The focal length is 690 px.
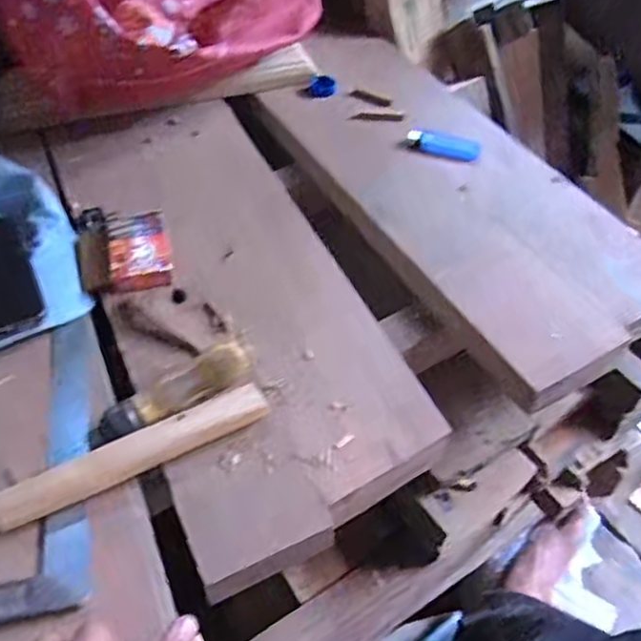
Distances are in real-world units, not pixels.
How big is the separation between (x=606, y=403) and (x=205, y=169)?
0.48m

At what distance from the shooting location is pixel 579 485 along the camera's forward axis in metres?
0.70

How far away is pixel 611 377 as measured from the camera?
2.272 ft

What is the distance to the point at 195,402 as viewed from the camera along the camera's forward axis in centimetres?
52.3

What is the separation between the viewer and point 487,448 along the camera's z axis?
66.3 centimetres

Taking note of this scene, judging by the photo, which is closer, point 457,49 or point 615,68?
point 457,49

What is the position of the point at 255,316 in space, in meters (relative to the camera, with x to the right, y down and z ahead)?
(-0.058, -0.004, 0.609)

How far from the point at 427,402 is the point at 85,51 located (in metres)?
0.47

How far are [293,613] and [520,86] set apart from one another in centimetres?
87.0

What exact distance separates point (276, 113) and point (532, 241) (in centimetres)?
34.8

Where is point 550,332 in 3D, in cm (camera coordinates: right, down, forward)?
(20.2, 1.0, 59.9)

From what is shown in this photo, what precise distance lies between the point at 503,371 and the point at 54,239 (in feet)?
1.40

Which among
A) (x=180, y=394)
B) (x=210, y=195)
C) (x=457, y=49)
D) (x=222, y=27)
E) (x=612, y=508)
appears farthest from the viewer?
(x=612, y=508)

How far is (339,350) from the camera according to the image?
578mm

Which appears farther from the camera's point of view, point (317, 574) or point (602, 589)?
point (602, 589)

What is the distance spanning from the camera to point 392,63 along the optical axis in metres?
0.94

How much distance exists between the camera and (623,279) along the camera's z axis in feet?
2.10

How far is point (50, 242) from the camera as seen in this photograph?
638mm

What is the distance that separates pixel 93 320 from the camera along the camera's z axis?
0.60 m

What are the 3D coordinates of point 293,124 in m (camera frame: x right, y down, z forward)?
(-0.032, -0.232, 0.811)

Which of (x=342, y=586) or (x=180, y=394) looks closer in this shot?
(x=180, y=394)

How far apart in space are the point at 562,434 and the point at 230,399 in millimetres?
361

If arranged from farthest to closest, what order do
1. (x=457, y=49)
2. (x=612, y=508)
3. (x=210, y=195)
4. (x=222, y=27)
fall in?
(x=612, y=508) → (x=457, y=49) → (x=222, y=27) → (x=210, y=195)
